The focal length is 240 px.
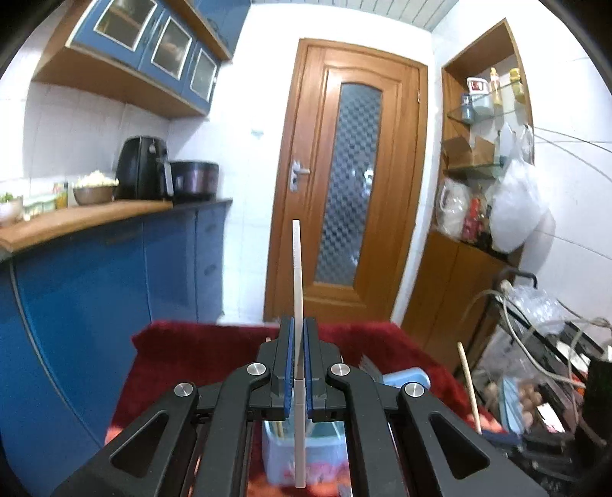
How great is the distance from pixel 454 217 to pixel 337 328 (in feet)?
3.088

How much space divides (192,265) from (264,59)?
132.9cm

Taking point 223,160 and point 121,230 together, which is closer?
point 121,230

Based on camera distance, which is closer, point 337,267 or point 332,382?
point 332,382

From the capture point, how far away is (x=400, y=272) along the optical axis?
142.6cm

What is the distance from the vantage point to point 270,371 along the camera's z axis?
0.079 metres

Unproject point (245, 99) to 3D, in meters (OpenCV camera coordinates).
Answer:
(-0.340, -0.992, 1.166)

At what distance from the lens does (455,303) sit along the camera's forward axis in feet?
2.849

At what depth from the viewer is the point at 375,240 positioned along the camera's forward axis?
1387 millimetres

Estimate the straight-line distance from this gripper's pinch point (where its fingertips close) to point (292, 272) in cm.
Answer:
134.0

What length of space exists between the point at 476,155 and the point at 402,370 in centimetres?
103.1

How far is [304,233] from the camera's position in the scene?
139.9cm

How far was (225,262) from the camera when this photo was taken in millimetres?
1472

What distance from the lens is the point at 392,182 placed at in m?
1.279

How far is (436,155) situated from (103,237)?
1611 millimetres

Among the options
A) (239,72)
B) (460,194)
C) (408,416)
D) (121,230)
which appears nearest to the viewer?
(408,416)

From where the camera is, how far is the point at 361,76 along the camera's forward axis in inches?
42.90

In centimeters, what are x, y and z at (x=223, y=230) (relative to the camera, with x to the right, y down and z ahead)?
(-47.5, -18.8, 138.2)

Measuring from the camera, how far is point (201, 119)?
1.202 metres

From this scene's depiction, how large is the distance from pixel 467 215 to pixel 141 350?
1.275 meters

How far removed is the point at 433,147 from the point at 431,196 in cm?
32.6

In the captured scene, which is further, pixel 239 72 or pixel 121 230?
pixel 239 72

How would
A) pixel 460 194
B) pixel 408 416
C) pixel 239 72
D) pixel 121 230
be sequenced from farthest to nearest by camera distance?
1. pixel 239 72
2. pixel 460 194
3. pixel 121 230
4. pixel 408 416

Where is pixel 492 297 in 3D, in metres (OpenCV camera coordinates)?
(0.455, 0.085, 0.422)

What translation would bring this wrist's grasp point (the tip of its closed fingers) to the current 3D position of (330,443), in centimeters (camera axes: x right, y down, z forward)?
(2.4, 11.4, 2.0)

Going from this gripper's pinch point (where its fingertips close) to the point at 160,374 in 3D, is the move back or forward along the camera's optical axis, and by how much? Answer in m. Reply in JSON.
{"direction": "forward", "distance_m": 0.163}

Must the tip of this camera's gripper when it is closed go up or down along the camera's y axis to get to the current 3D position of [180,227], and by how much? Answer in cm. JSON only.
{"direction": "up", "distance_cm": 17.1}
